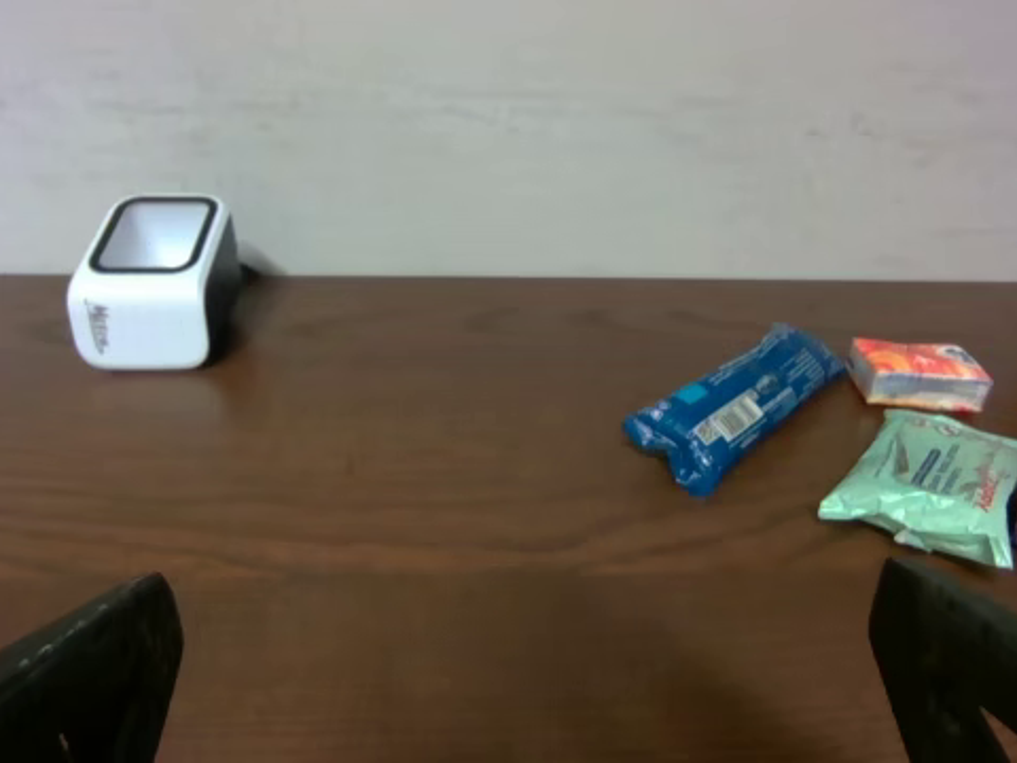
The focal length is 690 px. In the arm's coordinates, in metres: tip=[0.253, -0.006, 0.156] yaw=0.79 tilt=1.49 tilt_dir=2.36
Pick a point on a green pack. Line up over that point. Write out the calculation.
Green pack: pixel (933, 486)
Going straight down, the gripper lands: below the image
Error right in the image: about 0.205 m
Error up in the image: about 0.203 m
Image right, in the arm's axes = (cos(yaw), sin(yaw)) = (cos(0.79), sin(0.79)) = (0.704, 0.710)
Image up, in the arm's axes = (-sin(yaw), cos(yaw)) = (-0.710, 0.704)
Move = error right * image right + error up * image up = 0.205 * (0.704, 0.710) + 0.203 * (-0.710, 0.704) = (0.000, 0.288) m
Target = tip + move = (0.253, -0.006) + (0.000, 0.288) = (0.253, 0.282) m
Length of the move = sqrt(0.000^2 + 0.288^2) = 0.288 m
Already lined up (within 0.02 m)? 0.288 >= 0.02, so no
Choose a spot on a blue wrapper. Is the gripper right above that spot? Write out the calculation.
Blue wrapper: pixel (736, 403)
Going straight down, the gripper lands: below the image
Error right in the image: about 0.124 m
Error up in the image: about 0.268 m
Image right, in the arm's axes = (cos(yaw), sin(yaw)) = (cos(0.79), sin(0.79)) = (0.704, 0.710)
Image up, in the arm's axes = (-sin(yaw), cos(yaw)) = (-0.710, 0.704)
Move = error right * image right + error up * image up = 0.124 * (0.704, 0.710) + 0.268 * (-0.710, 0.704) = (-0.103, 0.277) m
Target = tip + move = (0.253, -0.006) + (-0.103, 0.277) = (0.150, 0.271) m
Length of the move = sqrt((-0.103)^2 + 0.277^2) = 0.296 m
Lined up (within 0.02 m)? 0.296 >= 0.02, so no
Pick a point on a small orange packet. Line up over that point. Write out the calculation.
Small orange packet: pixel (918, 371)
Going straight down, the gripper lands: below the image
Error right in the image: about 0.263 m
Error up in the image: about 0.330 m
Image right, in the arm's axes = (cos(yaw), sin(yaw)) = (cos(0.79), sin(0.79)) = (0.704, 0.710)
Image up, in the arm's axes = (-sin(yaw), cos(yaw)) = (-0.710, 0.704)
Move = error right * image right + error up * image up = 0.263 * (0.704, 0.710) + 0.330 * (-0.710, 0.704) = (-0.049, 0.419) m
Target = tip + move = (0.253, -0.006) + (-0.049, 0.419) = (0.204, 0.413) m
Length of the move = sqrt((-0.049)^2 + 0.419^2) = 0.422 m
Already lined up (within 0.02 m)? 0.422 >= 0.02, so no
